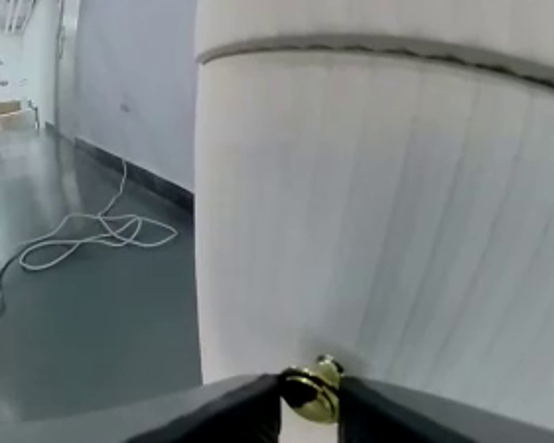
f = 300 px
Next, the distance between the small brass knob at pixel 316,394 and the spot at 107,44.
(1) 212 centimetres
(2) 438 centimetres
(1)
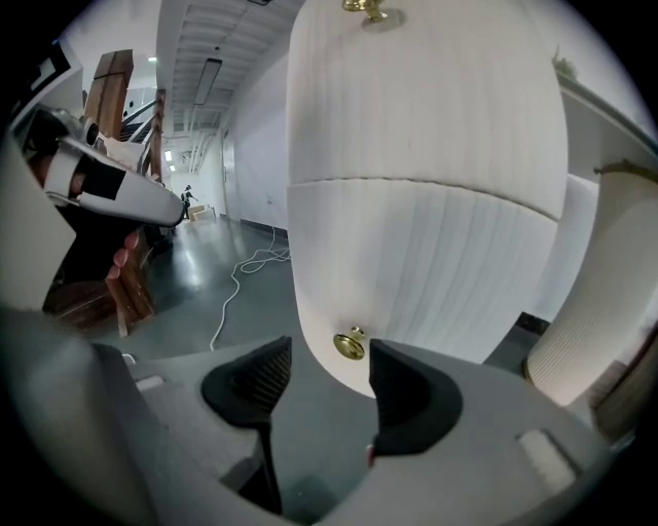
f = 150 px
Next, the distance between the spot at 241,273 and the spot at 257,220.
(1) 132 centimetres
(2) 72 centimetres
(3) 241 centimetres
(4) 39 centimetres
(1)
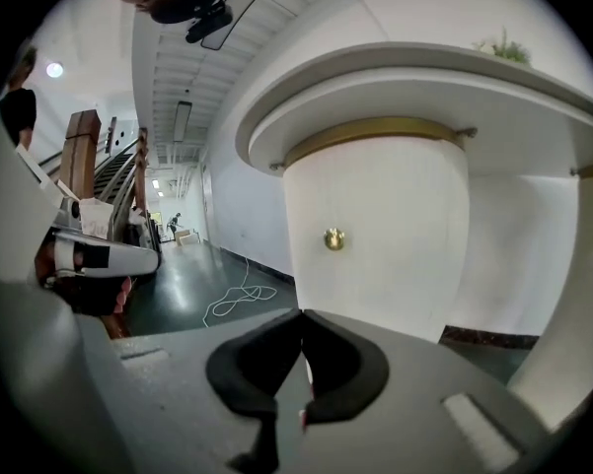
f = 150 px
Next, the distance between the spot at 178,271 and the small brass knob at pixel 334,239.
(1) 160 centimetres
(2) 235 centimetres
(2)
